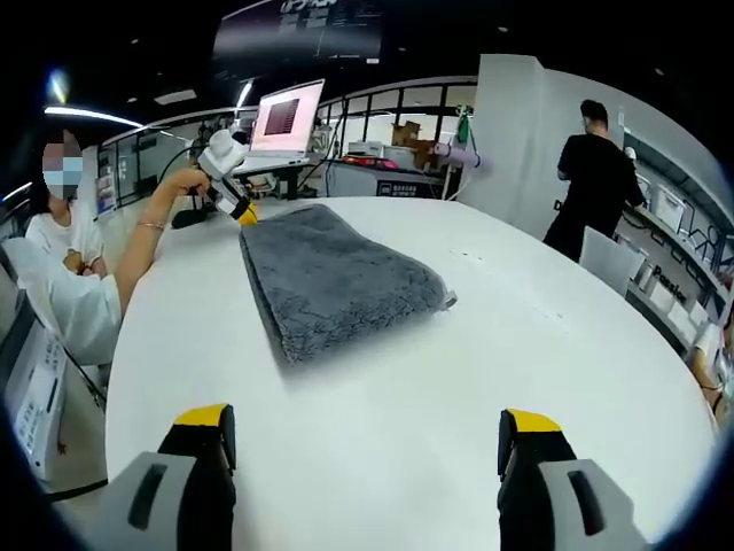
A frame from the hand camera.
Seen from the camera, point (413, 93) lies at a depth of 3.096 metres.
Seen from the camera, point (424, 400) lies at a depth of 0.185 metres.
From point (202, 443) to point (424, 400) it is 0.169 metres.
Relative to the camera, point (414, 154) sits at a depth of 2.325 metres.
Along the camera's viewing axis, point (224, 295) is 0.264 metres out.
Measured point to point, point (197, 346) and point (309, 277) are 0.140 metres apart.
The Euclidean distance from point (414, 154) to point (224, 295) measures 2.683 metres.
